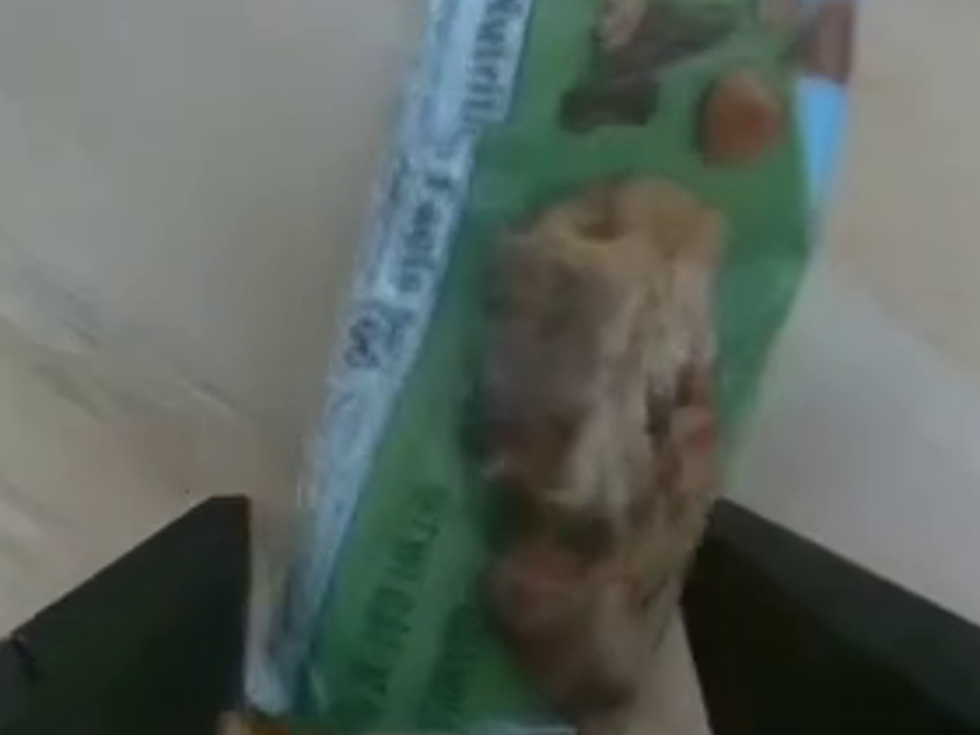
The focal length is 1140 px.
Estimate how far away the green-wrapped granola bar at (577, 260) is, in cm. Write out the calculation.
Physical size: about 3.3 cm
Opposite edges: (375, 208), (785, 315)
Apparent size = sqrt((785 - 375)^2 + (315 - 208)^2) = 424 px
Depth = focal length * physical size / apparent size = 1140 * 3.3 / 424 = 8.9 cm
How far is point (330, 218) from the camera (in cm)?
11.2
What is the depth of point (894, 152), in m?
0.108
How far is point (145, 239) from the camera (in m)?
0.113
